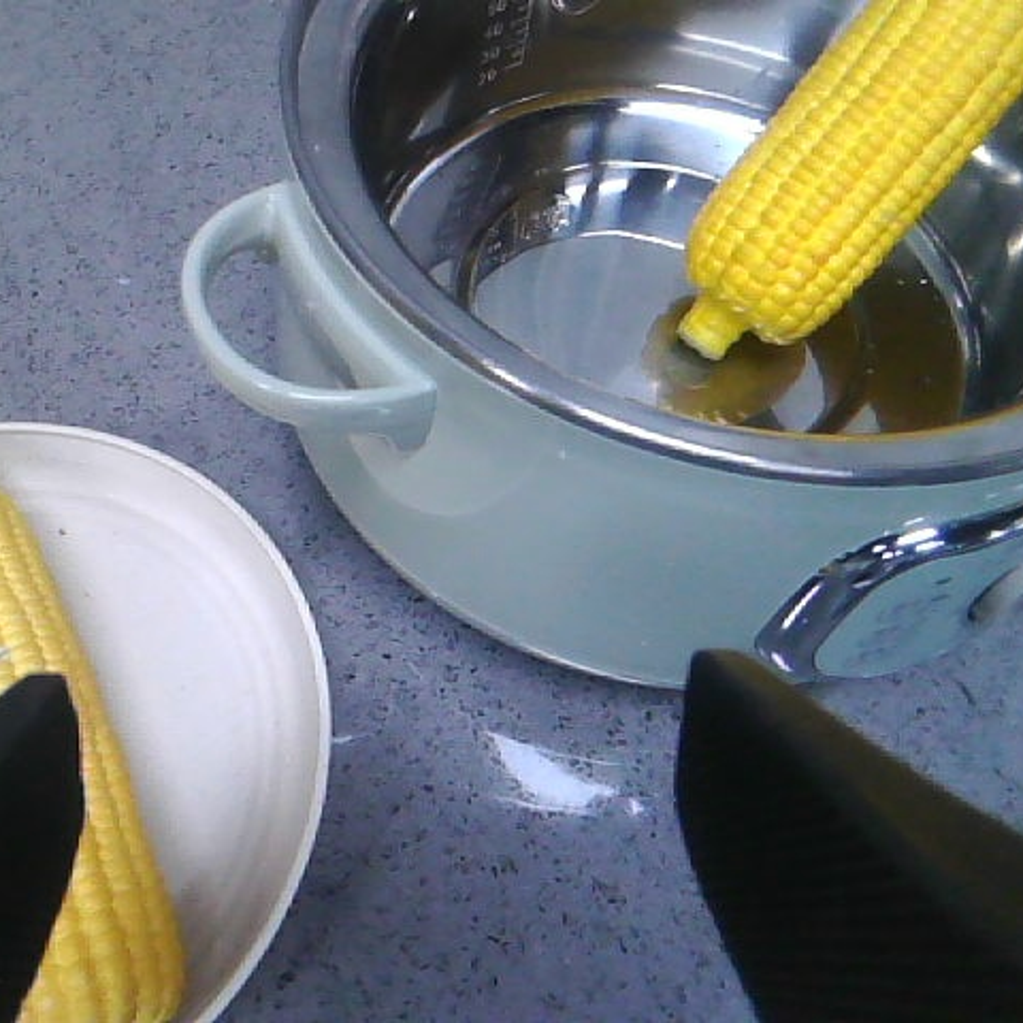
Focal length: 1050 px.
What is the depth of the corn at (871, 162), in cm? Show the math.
True span ≈ 4.9 cm
Opposite edges: (790, 96), (926, 207)
Span in pixels = sqrt((926 - 790)^2 + (207 - 96)^2) = 176 px
Depth = focal length * true span / span in pixels = 1050 * 4.9 / 176 = 29.2 cm
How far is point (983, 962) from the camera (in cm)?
6.4
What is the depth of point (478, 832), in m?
0.303
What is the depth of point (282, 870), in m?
0.272
